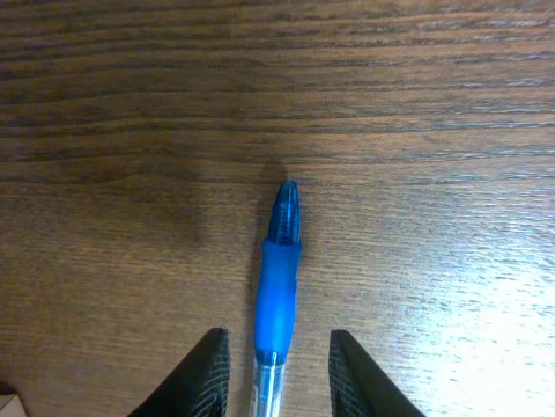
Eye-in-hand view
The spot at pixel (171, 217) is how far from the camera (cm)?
11.5 cm
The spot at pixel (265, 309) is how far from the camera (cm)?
10.9 cm
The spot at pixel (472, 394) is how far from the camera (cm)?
12.0 cm
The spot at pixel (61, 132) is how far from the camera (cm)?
11.2 cm
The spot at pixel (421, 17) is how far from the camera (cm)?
8.7 cm
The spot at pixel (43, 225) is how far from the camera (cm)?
12.4 cm
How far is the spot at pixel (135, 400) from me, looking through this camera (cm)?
14.5 cm
